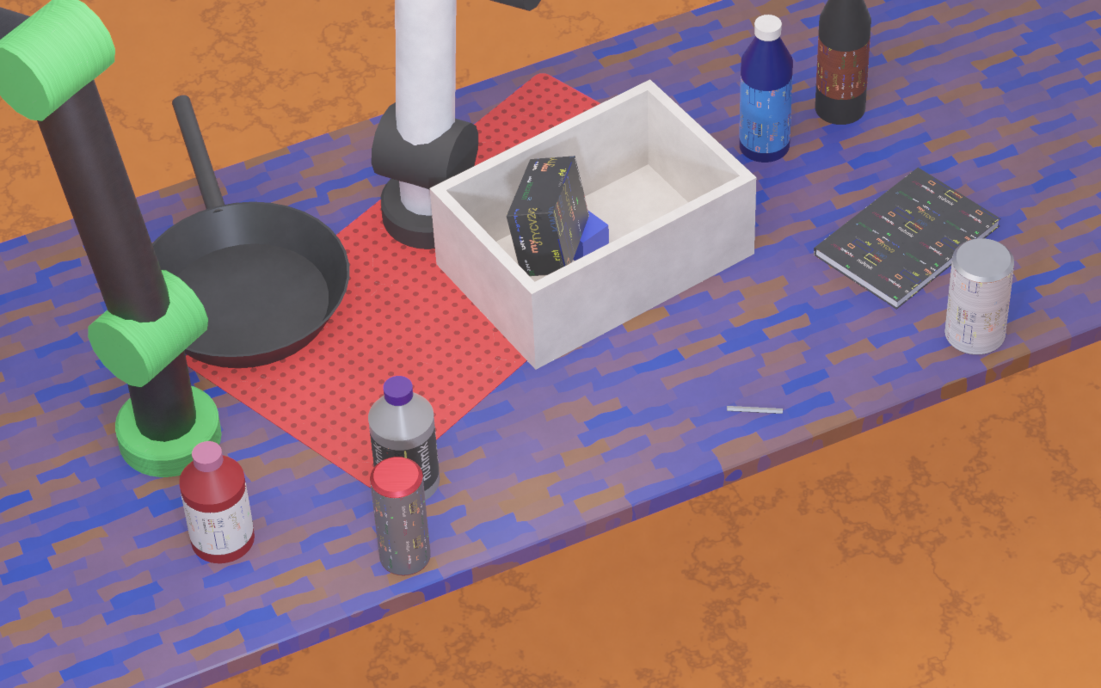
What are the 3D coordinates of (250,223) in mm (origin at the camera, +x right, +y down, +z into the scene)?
(-342, -138, 3264)

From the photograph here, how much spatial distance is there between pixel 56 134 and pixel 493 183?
0.61m

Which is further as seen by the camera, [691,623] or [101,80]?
[101,80]

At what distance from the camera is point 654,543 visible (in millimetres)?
3728

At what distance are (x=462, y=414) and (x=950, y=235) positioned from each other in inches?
23.65

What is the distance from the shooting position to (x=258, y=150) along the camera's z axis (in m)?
4.26

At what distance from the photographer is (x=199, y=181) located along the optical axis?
3.28 m

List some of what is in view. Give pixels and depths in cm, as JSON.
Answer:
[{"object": "book", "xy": [905, 237], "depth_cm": 323.4}]

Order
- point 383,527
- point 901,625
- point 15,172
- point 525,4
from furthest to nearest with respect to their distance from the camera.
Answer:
point 15,172 > point 901,625 > point 525,4 > point 383,527

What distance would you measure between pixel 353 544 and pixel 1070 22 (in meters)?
1.16

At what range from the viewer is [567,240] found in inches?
123.30

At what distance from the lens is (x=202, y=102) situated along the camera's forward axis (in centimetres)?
433.4

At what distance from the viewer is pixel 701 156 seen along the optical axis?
10.544ft

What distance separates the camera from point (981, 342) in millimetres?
3106

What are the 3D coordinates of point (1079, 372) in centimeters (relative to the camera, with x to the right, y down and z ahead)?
(72.2, 3.9, 390.5)

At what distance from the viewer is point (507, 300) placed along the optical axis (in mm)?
3111

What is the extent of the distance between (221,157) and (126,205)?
1.43 m

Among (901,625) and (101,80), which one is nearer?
(901,625)
